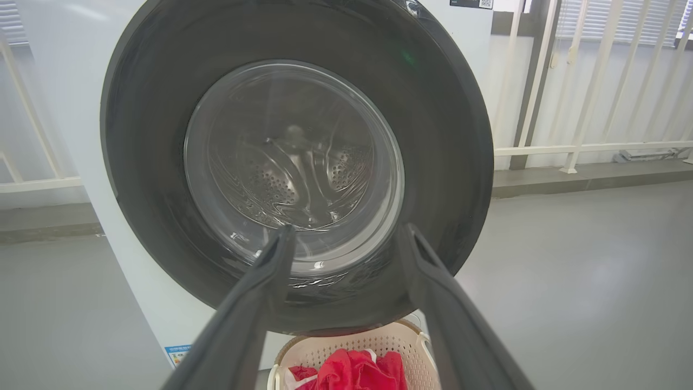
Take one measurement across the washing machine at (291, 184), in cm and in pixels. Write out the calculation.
Real size ≈ 52.5 cm
Endpoints: (84, 184), (491, 184)
Size in the image = 491 - 84 = 407 px
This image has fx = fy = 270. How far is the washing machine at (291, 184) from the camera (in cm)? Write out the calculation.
Depth = focal length × real size / size in the image = 270 × 52.5 / 407 = 34.8 cm
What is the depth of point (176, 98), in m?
0.311
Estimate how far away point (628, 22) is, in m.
1.182
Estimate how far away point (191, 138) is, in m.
0.349
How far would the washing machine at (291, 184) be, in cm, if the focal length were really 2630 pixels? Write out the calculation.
Depth = focal length × real size / size in the image = 2630 × 52.5 / 407 = 339.3 cm
